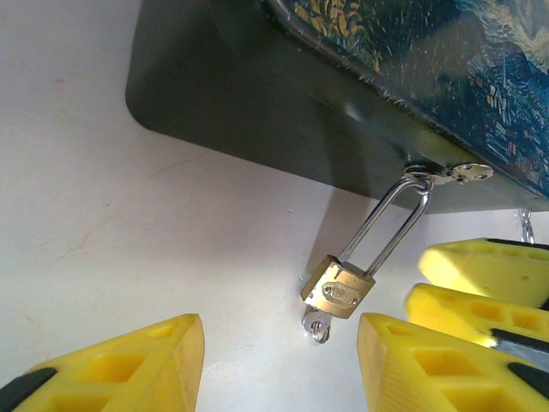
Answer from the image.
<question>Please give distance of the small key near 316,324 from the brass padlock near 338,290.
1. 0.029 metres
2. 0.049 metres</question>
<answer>1. 0.029 metres</answer>
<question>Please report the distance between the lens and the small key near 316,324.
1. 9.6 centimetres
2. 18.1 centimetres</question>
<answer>2. 18.1 centimetres</answer>
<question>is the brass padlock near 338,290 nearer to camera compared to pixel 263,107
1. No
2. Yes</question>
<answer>1. No</answer>
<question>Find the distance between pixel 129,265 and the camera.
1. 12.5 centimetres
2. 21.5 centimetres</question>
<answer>1. 12.5 centimetres</answer>
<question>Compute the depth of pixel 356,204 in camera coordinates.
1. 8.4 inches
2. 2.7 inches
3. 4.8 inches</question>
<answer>1. 8.4 inches</answer>
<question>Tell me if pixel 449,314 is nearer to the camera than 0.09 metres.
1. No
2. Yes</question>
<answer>1. No</answer>
